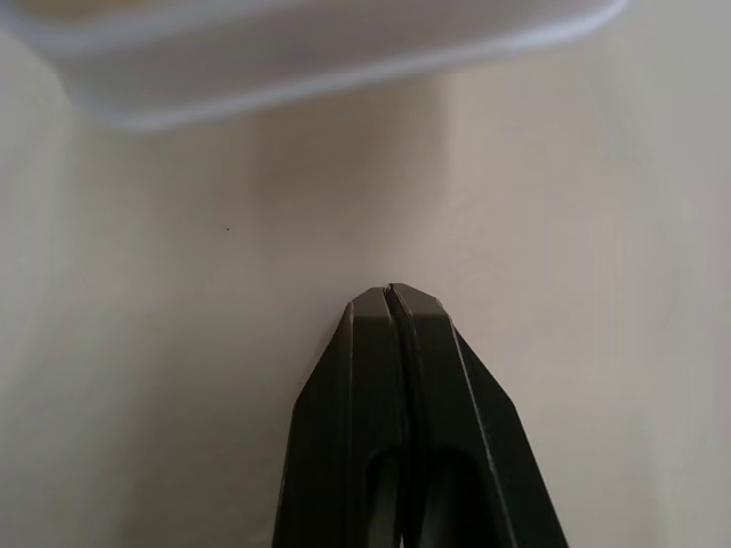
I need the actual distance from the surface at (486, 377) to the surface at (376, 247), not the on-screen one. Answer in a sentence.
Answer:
The distance separating the surface at (486, 377) and the surface at (376, 247) is roughly 4.8cm.
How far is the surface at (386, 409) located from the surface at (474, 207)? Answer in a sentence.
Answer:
In the real scene, the surface at (386, 409) and the surface at (474, 207) are separated by 6.8cm, point to point.
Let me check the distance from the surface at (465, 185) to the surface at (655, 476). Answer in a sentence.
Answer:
The estimated distance from the surface at (655, 476) to the surface at (465, 185) is 7.6cm.
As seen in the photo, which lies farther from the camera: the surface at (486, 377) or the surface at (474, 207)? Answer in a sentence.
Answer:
Comparing the surface at (486, 377) with the surface at (474, 207), the object at greater depth is the surface at (474, 207).
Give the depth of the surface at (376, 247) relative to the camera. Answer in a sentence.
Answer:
The camera sees the surface at (376, 247) at a depth of 10.6cm.
